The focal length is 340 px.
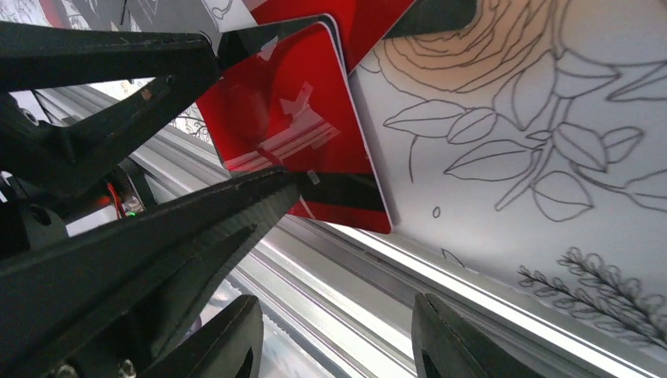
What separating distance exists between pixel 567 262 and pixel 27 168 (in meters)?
0.146

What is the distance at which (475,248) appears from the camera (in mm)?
76

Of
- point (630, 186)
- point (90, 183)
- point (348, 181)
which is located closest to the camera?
point (630, 186)

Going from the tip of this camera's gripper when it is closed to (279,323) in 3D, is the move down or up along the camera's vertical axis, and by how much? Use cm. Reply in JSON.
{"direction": "down", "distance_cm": 3.9}

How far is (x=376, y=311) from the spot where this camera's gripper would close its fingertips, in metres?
0.027

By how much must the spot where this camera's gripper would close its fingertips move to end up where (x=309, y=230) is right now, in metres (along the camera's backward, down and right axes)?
(-0.044, -0.018, -0.012)

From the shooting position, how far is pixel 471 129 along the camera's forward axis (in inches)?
2.50

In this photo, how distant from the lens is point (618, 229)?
54 mm

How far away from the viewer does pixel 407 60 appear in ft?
0.215

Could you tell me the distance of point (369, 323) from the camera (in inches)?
4.75

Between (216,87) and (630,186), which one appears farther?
(216,87)

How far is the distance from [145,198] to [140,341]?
0.200 meters

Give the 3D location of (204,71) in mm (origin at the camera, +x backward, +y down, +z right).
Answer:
(-107, -38, -41)

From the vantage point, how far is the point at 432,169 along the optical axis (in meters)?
0.074

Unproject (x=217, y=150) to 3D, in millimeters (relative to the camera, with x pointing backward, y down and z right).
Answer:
(-146, -18, -51)

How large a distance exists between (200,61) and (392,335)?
0.355 ft

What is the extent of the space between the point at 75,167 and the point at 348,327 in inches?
4.48

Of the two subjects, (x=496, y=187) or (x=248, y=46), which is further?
(x=248, y=46)

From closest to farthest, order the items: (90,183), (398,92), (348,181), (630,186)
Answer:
(630,186) → (398,92) → (348,181) → (90,183)

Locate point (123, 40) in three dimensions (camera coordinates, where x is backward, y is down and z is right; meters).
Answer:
(-0.089, -0.040, -0.056)

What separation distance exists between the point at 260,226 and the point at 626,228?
2.98 inches

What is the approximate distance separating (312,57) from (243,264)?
5.45 inches

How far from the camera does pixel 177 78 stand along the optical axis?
0.104 metres

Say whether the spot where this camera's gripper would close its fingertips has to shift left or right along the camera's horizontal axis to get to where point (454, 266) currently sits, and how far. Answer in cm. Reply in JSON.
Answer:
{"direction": "right", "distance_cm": 2.8}

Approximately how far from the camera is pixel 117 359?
8.5cm

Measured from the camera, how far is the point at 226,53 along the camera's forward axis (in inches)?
4.18

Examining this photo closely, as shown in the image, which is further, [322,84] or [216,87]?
[216,87]
